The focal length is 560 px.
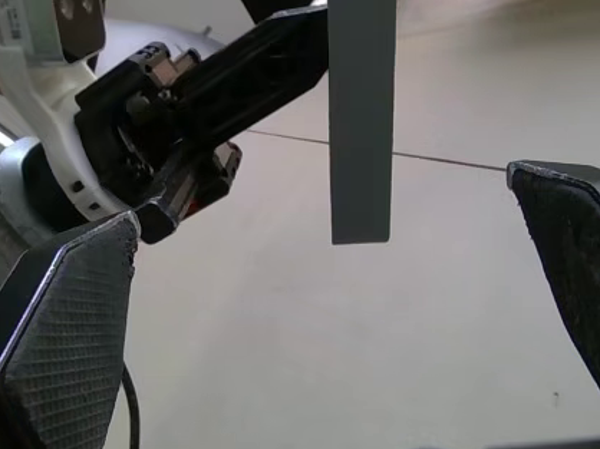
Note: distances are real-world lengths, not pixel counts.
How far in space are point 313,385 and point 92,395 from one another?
238 mm

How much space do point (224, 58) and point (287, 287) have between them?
220mm

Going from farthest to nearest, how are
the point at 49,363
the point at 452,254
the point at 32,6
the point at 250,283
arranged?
the point at 250,283 → the point at 452,254 → the point at 32,6 → the point at 49,363

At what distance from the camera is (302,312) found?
1.160 ft

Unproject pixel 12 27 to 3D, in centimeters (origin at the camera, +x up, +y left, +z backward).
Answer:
(6.4, 9.4, -17.6)

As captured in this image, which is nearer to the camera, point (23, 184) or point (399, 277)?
point (23, 184)

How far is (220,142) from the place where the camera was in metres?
0.199

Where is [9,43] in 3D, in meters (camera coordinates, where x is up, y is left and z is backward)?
(0.059, 0.096, -0.178)

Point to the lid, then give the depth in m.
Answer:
[362,93], 0.121 m

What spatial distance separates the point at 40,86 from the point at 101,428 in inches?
5.70

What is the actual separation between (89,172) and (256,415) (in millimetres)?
188

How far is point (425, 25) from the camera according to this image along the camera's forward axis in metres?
0.488

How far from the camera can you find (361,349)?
0.297m

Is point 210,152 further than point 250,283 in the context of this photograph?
No

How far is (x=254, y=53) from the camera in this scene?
182mm

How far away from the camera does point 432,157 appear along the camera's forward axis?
0.364m

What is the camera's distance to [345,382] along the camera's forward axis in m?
0.292

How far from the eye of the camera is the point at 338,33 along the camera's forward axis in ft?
0.369
